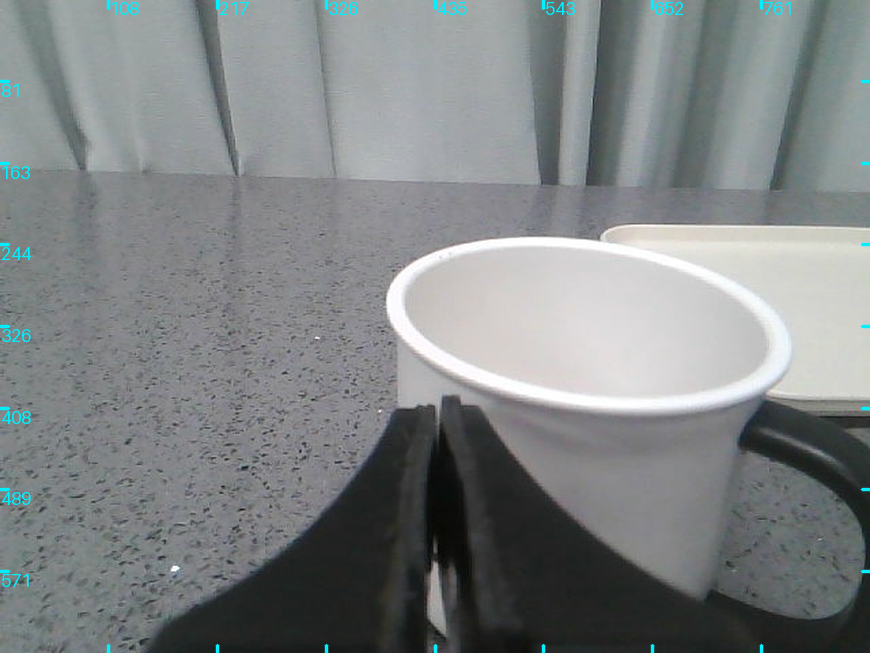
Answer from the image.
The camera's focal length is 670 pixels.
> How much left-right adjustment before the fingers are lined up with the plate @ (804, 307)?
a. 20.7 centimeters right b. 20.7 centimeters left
a. 20.7 centimeters right
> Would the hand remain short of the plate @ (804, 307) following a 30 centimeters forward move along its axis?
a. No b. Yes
a. No
